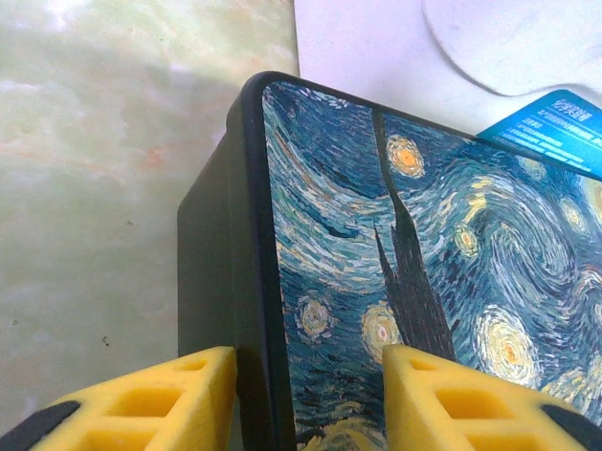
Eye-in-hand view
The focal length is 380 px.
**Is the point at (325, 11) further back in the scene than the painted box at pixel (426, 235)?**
Yes

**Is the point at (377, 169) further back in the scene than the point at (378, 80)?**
No

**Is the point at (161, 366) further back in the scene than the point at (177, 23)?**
No

